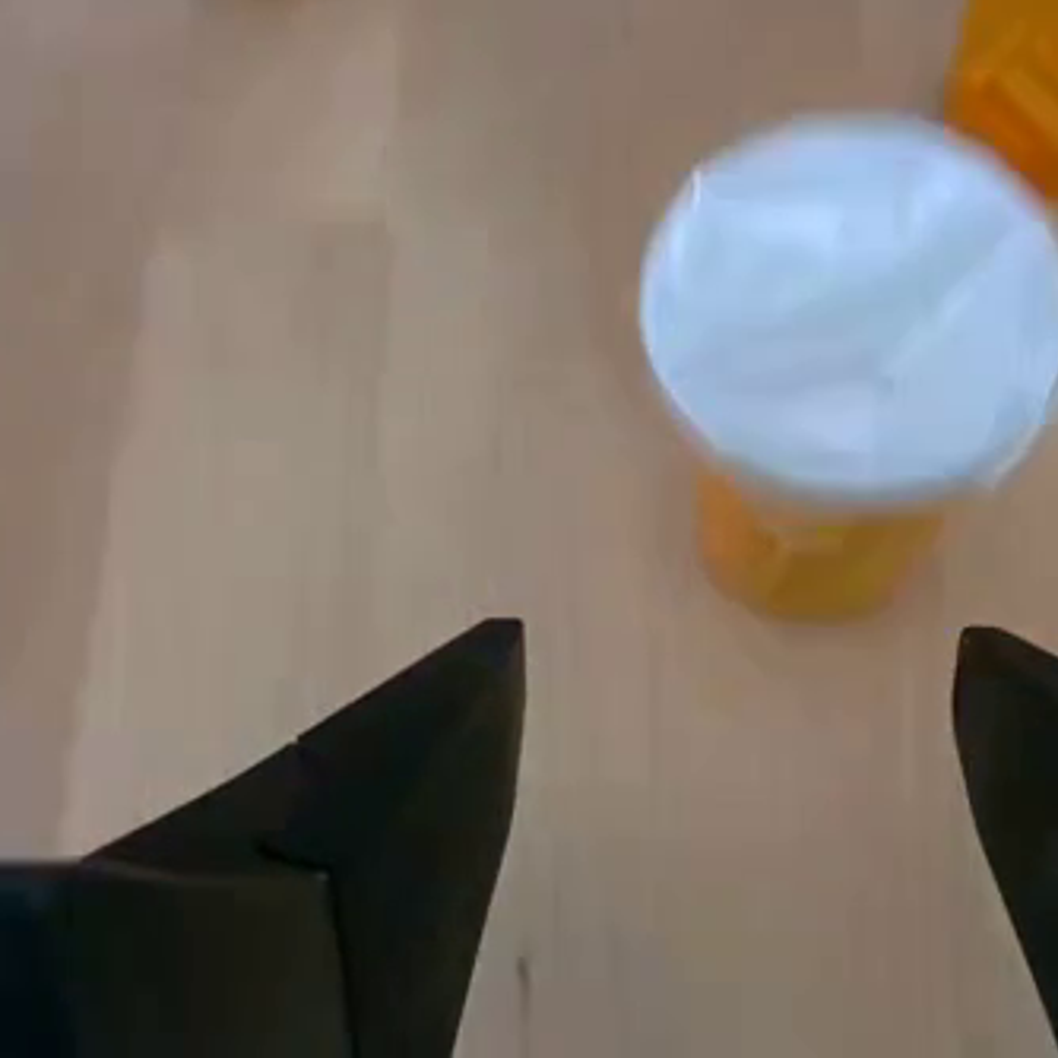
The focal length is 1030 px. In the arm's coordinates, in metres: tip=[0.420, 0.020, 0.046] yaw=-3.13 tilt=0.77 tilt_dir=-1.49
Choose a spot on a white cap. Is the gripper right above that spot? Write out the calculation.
White cap: pixel (853, 286)
Spot straight below the gripper: (740, 760)
Error right in the picture ≈ 0.012 m
Error up in the picture ≈ 0.037 m
Picture right, in the arm's axes = (cos(yaw), sin(yaw)) = (cos(-3.13), sin(-3.13)) = (-1.000, -0.012)
Picture up, in the arm's axes = (-sin(yaw), cos(yaw)) = (0.012, -1.000)
Move = error right × picture right + error up × picture up = 0.012 × (-1.000, -0.012) + 0.037 × (0.012, -1.000) = (-0.012, -0.037) m
Goal = tip + move = (0.420, 0.020) + (-0.012, -0.037) = (0.408, -0.017) m
Distance to move = √((-0.012)² + (-0.037)²) = 0.039 m
Lined up (within 0.02 m)? 0.039 ≥ 0.02, so no
